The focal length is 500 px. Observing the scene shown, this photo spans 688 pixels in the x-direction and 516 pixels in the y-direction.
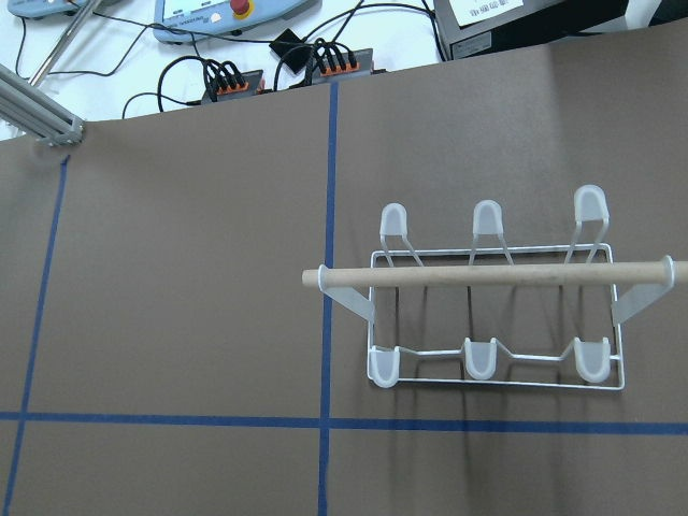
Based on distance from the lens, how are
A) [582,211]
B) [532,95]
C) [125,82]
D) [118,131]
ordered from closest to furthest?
[582,211] < [532,95] < [118,131] < [125,82]

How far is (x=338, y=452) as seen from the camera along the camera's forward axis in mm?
490

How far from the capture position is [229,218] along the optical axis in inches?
23.73

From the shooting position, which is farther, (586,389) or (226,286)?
(226,286)

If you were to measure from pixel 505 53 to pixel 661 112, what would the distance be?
0.561 ft

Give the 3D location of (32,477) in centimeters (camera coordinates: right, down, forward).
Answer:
(-36.8, 26.1, 58.2)

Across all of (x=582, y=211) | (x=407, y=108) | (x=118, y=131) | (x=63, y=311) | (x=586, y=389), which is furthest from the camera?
(x=118, y=131)

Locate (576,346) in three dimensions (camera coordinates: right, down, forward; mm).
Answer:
(146, 57, 313)

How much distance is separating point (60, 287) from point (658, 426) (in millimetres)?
684

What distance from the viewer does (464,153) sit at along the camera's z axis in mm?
539

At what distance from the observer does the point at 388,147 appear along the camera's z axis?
1.858 feet

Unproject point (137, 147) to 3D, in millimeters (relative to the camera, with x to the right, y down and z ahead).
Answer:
(-283, -148, 675)

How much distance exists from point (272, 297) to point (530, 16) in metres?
0.459

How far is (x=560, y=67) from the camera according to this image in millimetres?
533

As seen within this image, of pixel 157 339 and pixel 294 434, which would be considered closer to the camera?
pixel 294 434

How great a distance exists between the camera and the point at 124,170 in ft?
2.201

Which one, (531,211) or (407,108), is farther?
(407,108)

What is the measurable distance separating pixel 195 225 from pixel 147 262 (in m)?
0.076

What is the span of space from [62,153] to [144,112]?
16.6 cm

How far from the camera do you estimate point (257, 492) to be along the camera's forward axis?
1.646 feet

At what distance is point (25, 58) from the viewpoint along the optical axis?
965mm

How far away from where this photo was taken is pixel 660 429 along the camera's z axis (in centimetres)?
41.8

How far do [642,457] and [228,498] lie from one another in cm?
38.9
